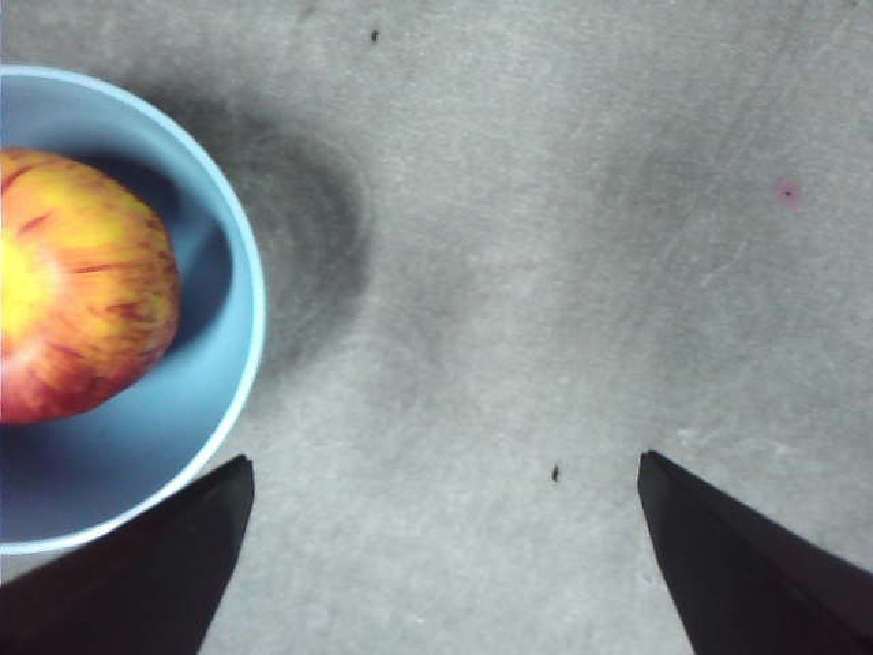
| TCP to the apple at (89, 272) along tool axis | 36 mm |
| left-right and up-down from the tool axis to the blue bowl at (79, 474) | left: 105 mm; down: 31 mm |
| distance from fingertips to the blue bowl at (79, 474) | 118 mm |
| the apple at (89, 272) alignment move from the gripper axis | left: 85 mm; up: 31 mm |
